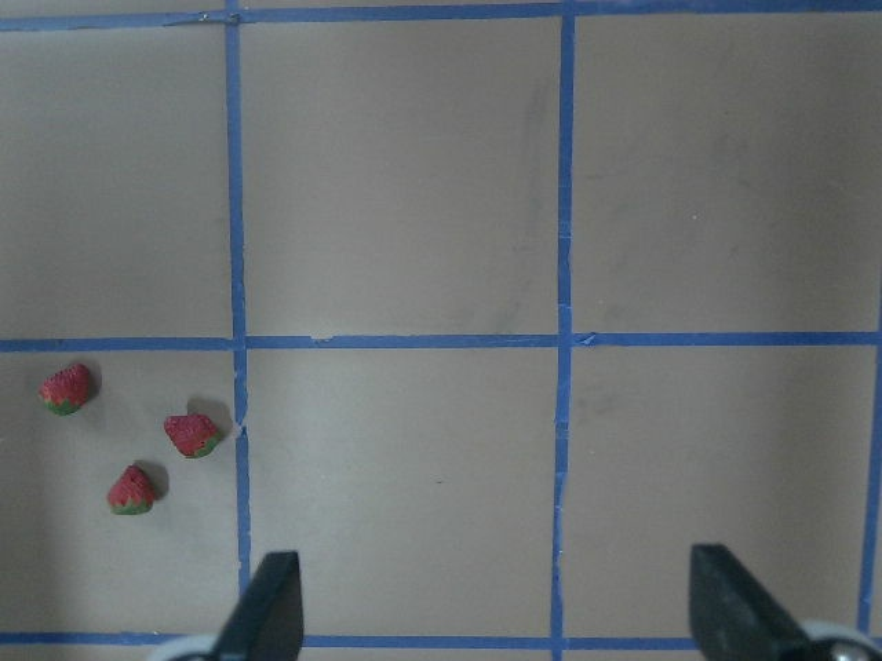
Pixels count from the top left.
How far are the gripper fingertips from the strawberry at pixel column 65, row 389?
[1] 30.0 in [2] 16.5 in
2
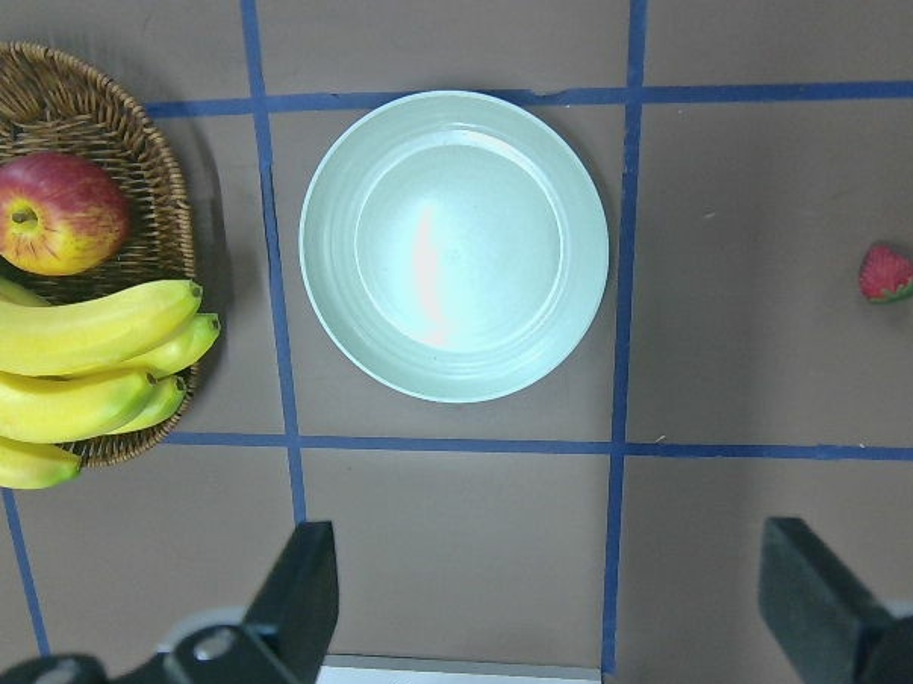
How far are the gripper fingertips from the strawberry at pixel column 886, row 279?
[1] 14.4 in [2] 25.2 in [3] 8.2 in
1
